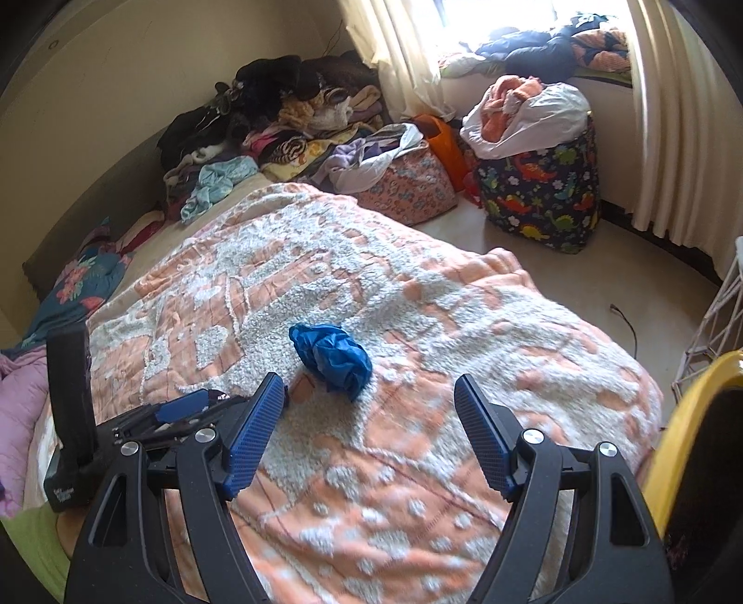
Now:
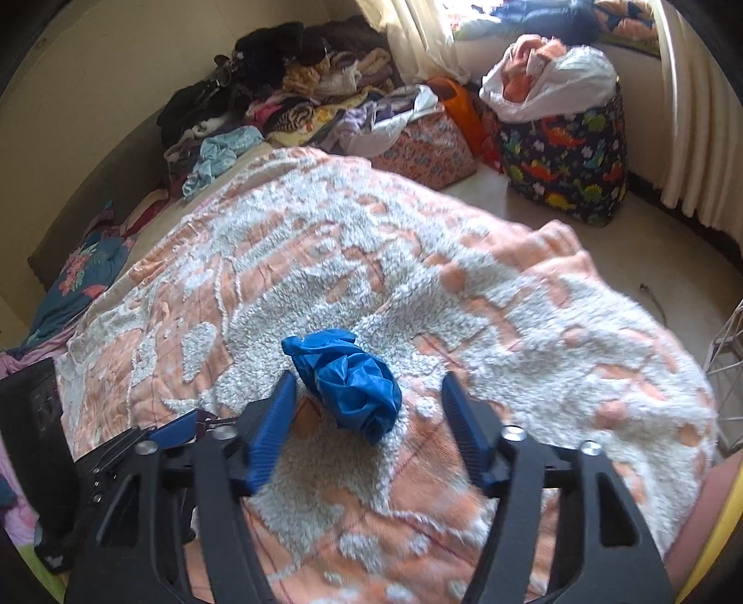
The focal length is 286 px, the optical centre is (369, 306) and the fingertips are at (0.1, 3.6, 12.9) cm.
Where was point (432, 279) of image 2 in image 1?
[397, 291]
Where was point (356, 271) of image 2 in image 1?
[342, 287]
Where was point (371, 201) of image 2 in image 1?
[355, 234]
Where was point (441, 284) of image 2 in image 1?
[404, 294]
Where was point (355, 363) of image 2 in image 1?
[341, 338]
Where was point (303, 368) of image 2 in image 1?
[302, 347]
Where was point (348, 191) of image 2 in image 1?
[337, 226]
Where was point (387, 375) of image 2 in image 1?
[362, 351]
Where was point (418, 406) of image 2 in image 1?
[384, 374]
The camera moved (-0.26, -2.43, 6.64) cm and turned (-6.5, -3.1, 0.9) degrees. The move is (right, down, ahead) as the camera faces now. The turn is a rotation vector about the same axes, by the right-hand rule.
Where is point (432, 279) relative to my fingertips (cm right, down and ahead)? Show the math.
Same point in image 1: (397, 291)
Lens distortion: small
Corrected for the turn = (397, 291) rotated by (6.5, 3.1, -0.9) degrees = (413, 257)
Parallax in y = 257 - 279 = -22 px
Pixels from centre = 257 - 306 = -49 px
Depth = (focal length * move down - pixels from centre * move ahead) / parallax = (286 * (-2.43) - (-49) * 6.64) / (-22) = (-694.98 - (-325.36)) / (-22) = -369.62 / (-22) = 16.8 cm
Right of the camera = (x - centre x) * depth / focal length = (432 - 369) * 16.8 / 286 = 3.7 cm
Down from the camera = (y - centre y) * depth / focal length = (279 - 306) * 16.8 / 286 = -1.6 cm
Offset = (right, down, depth) - fingertips = (3.7, -1.6, 16.8) - (0.1, 3.6, 12.9) = (3.6, -5.2, 3.9) cm
If I closed now, would that point be between the fingertips? no
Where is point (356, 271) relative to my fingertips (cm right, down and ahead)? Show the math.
Same point in image 1: (342, 287)
Lens distortion: small
Corrected for the turn = (342, 287) rotated by (6.5, 3.1, -0.9) degrees = (357, 254)
Parallax in y = 254 - 271 = -17 px
Pixels from centre = 254 - 306 = -52 px
Depth = (focal length * move down - pixels from centre * move ahead) / parallax = (286 * (-2.43) - (-52) * 6.64) / (-17) = (-694.98 - (-345.28)) / (-17) = -349.7 / (-17) = 20.6 cm
Right of the camera = (x - centre x) * depth / focal length = (356 - 369) * 20.6 / 286 = -0.9 cm
Down from the camera = (y - centre y) * depth / focal length = (271 - 306) * 20.6 / 286 = -2.5 cm
Offset = (right, down, depth) - fingertips = (-0.9, -2.5, 20.6) - (0.1, 3.6, 12.9) = (-1.0, -6.1, 7.7) cm
If I closed now, would that point be between the fingertips? no
